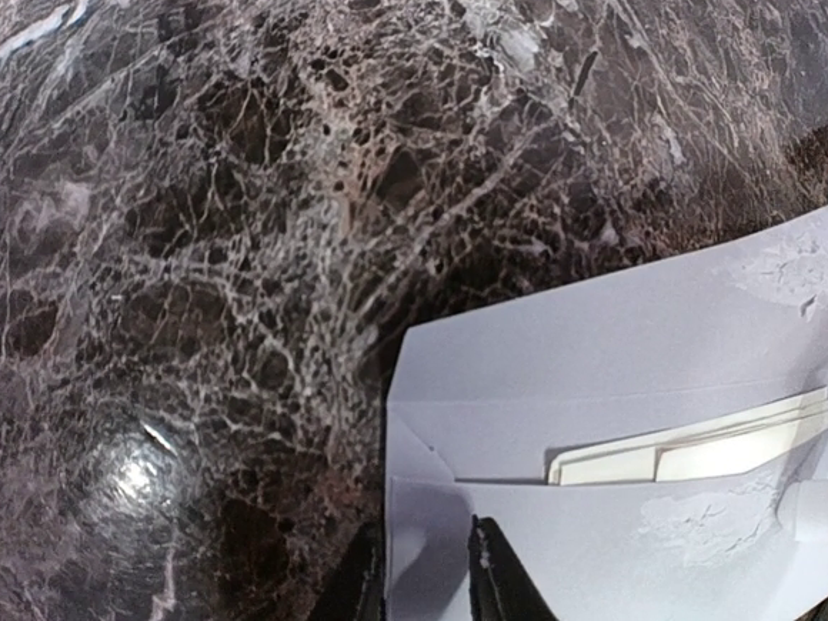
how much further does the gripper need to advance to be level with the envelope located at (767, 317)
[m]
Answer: 0.048 m or so.
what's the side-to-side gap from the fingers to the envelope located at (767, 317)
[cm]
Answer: About 10.6 cm right.
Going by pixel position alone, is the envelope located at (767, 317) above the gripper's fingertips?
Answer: Yes.
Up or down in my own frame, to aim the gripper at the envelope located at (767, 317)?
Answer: Shift up.
